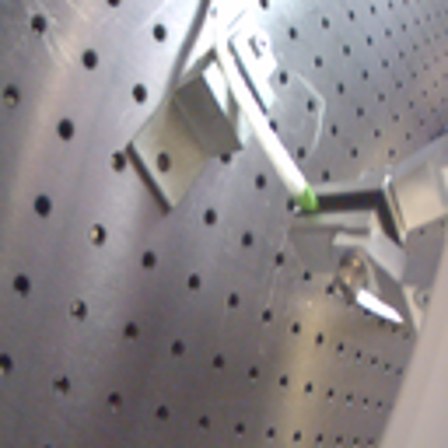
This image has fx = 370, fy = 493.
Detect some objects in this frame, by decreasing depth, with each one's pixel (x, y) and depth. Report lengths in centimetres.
- metal angle bracket: [201, 120], 16.0 cm
- white rod with green tip: [299, 187], 12.7 cm

